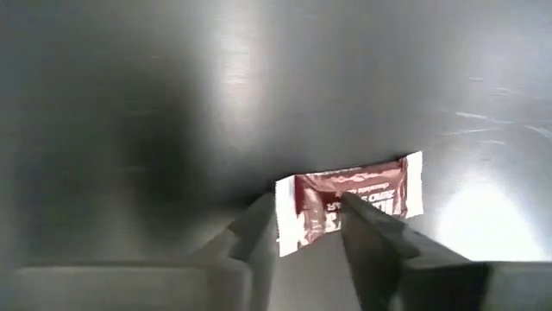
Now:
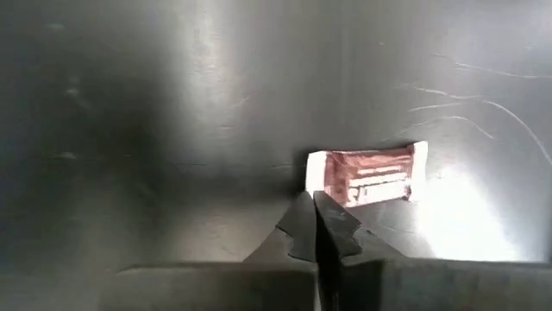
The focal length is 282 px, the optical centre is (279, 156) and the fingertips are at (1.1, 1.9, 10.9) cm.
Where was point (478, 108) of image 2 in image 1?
[516, 133]
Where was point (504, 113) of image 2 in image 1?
[544, 137]
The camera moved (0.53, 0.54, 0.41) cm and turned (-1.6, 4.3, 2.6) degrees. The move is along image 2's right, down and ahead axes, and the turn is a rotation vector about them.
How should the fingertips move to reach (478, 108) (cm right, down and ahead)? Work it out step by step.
Same point in image 1: (516, 133)
Lens distortion: small
Without the rotation = (516, 133) rotated by (1.6, -4.3, -2.6) degrees = (481, 117)
Shift in y = 117 - 108 = 9 px, too small to triangulate
Depth ≈ 17.1 cm
Right of the camera = (x - centre x) * depth / focal length = (478 - 279) * 17.1 / 282 = 12.1 cm
Down from the camera = (y - centre y) * depth / focal length = (108 - 156) * 17.1 / 282 = -2.9 cm
Offset = (right, down, depth) - fingertips = (12.1, -2.9, 17.1) - (1.1, 1.9, 10.9) = (11.0, -4.8, 6.2) cm
Would the fingertips close on that exact spot? no
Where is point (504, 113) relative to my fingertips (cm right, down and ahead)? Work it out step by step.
Same point in image 1: (544, 137)
Lens distortion: small
Without the rotation = (544, 137) rotated by (1.6, -4.3, -2.6) degrees = (506, 120)
Shift in y = 120 - 113 = 7 px, too small to triangulate
Depth ≈ 18.8 cm
Right of the camera ≈ 15.2 cm
Down from the camera ≈ -2.9 cm
Offset = (right, down, depth) - fingertips = (15.2, -2.9, 18.8) - (1.1, 1.9, 10.9) = (14.1, -4.8, 7.9) cm
Would the fingertips close on that exact spot? no
